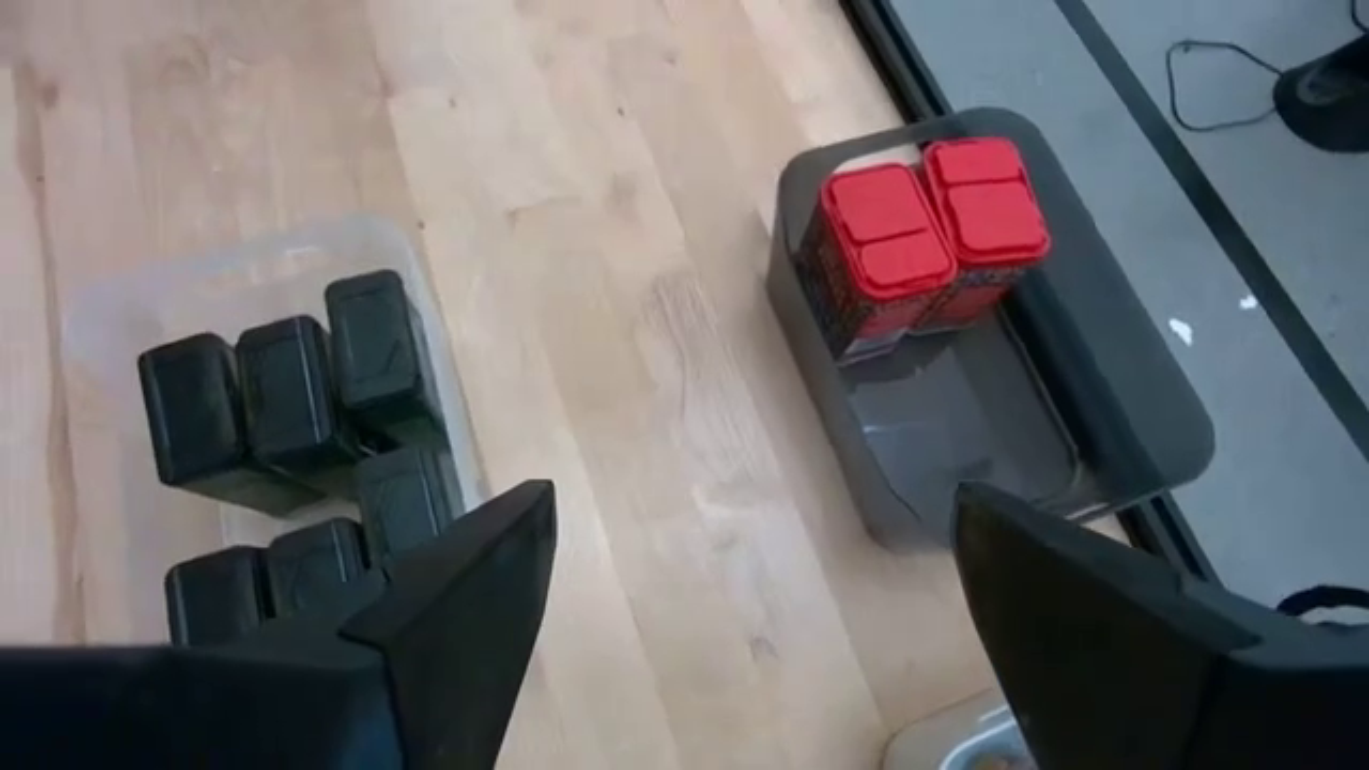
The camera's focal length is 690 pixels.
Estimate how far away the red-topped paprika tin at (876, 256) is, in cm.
31.9
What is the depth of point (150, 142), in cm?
39.3
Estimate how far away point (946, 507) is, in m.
0.354
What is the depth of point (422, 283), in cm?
36.8
